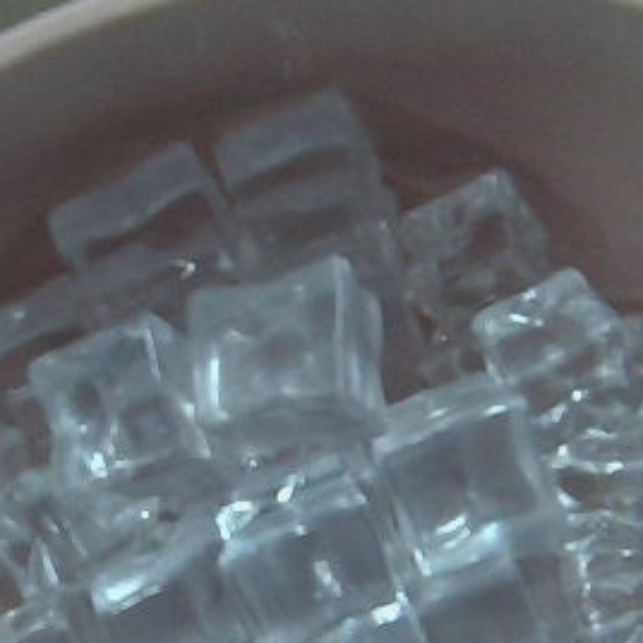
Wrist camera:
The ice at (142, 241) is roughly 2.4 centimeters across.
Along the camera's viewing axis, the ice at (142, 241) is 16.2 centimeters out.
